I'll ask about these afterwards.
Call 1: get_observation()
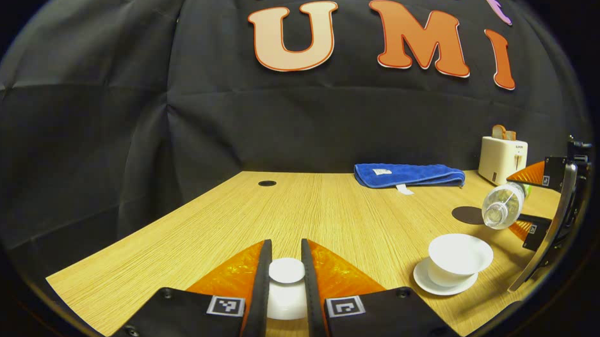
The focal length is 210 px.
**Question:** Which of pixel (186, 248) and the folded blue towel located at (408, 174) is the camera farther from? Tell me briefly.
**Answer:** It would be the folded blue towel located at (408, 174).

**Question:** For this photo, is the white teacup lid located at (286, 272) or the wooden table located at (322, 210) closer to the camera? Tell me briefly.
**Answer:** The closer one is the white teacup lid.

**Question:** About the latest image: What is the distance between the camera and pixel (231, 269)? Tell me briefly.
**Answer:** That's 10.0 cm.

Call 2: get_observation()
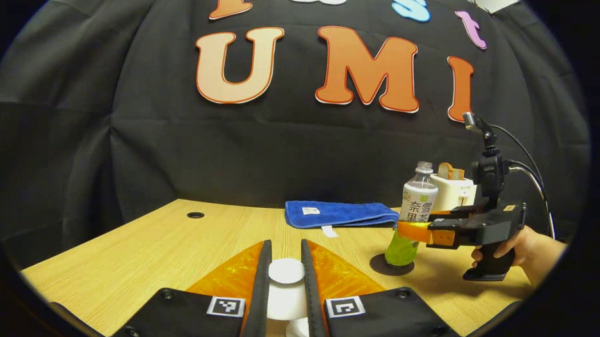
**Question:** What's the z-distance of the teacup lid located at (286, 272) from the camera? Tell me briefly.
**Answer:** The teacup lid located at (286, 272) sits about 10.8 cm away.

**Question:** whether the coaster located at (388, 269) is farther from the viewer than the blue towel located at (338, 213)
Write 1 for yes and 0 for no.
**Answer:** 0

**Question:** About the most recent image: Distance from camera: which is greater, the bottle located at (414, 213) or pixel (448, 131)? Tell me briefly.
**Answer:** Pixel (448, 131) is farther.

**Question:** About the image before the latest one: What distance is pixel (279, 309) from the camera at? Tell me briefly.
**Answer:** 7.8 cm from the camera.

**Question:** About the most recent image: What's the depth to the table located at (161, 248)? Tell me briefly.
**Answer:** It's 33.1 cm away.

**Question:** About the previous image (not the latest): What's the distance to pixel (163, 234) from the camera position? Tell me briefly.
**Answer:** 27.7 cm from the camera.

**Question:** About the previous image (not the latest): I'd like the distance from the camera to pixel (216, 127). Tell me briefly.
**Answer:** The camera is 66.3 cm from pixel (216, 127).

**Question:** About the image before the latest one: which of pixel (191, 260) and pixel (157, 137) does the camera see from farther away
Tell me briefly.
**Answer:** Pixel (157, 137), by depth.

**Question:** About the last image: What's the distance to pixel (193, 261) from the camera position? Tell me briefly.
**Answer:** That's 31.8 cm.

